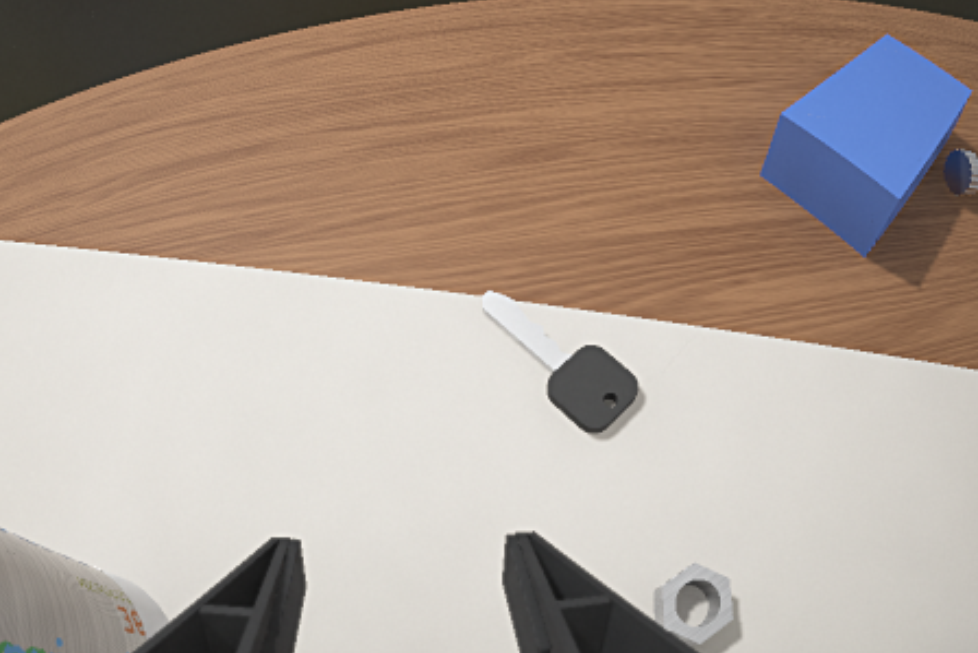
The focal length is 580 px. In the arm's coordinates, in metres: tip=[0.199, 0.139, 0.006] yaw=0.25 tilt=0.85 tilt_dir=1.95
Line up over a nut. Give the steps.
Nut: at (714, 603)
Where the gripper would land if lowered vertically: (432, 594)
Gap right in the image ≈ 0.063 m
Gap up in the image ≈ -0.012 m
Image right, in the arm's axes = (cos(yaw), sin(yaw)) = (cos(0.25), sin(0.25)) = (0.969, 0.247)
Image up, in the arm's axes = (-sin(yaw), cos(yaw)) = (-0.247, 0.969)
Move = gap right × image right + gap up × image up = 0.063 × (0.969, 0.247) + (-0.012) × (-0.247, 0.969) = (0.064, 0.004) m
New position = tip + move = (0.199, 0.139) + (0.064, 0.004) = (0.263, 0.143) m
Length of the move = √(0.064² + 0.004²) = 0.064 m
Lined up before moving (within 0.02 m)? 0.064 ≥ 0.02, so no
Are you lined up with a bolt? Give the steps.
Bolt: at (970, 173)
Where the gripper would land if lowered vertically: (432, 594)
Gap right in the image ≈ 0.225 m
Gap up in the image ≈ 0.108 m
Image right, in the arm's axes = (cos(yaw), sin(yaw)) = (cos(0.25), sin(0.25)) = (0.969, 0.247)
Image up, in the arm's axes = (-sin(yaw), cos(yaw)) = (-0.247, 0.969)
Move = gap right × image right + gap up × image up = 0.225 × (0.969, 0.247) + 0.108 × (-0.247, 0.969) = (0.191, 0.160) m
New position = tip + move = (0.199, 0.139) + (0.191, 0.160) = (0.390, 0.299) m
Length of the move = √(0.191² + 0.160²) = 0.249 m
Lined up (within 0.02 m)? 0.249 ≥ 0.02, so no
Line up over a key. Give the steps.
Key: at (568, 372)
Where the gripper would land if lowered vertically: (432, 594)
Gap right in the image ≈ 0.038 m
Gap up in the image ≈ 0.052 m
Image right, in the arm's axes = (cos(yaw), sin(yaw)) = (cos(0.25), sin(0.25)) = (0.969, 0.247)
Image up, in the arm's axes = (-sin(yaw), cos(yaw)) = (-0.247, 0.969)
Move = gap right × image right + gap up × image up = 0.038 × (0.969, 0.247) + 0.052 × (-0.247, 0.969) = (0.024, 0.060) m
New position = tip + move = (0.199, 0.139) + (0.024, 0.060) = (0.223, 0.199) m
Length of the move = √(0.024² + 0.060²) = 0.065 m
Lined up before moving (within 0.02 m)? 0.065 ≥ 0.02, so no
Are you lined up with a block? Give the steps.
Block: at (865, 140)
Where the gripper would land if lowered vertically: (432, 594)
Gap right in the image ≈ 0.157 m
Gap up in the image ≈ 0.110 m
Image right, in the arm's axes = (cos(yaw), sin(yaw)) = (cos(0.25), sin(0.25)) = (0.969, 0.247)
Image up, in the arm's axes = (-sin(yaw), cos(yaw)) = (-0.247, 0.969)
Move = gap right × image right + gap up × image up = 0.157 × (0.969, 0.247) + 0.110 × (-0.247, 0.969) = (0.125, 0.145) m
New position = tip + move = (0.199, 0.139) + (0.125, 0.145) = (0.324, 0.284) m
Length of the move = √(0.125² + 0.145²) = 0.191 m
Lined up (within 0.02 m)? 0.191 ≥ 0.02, so no
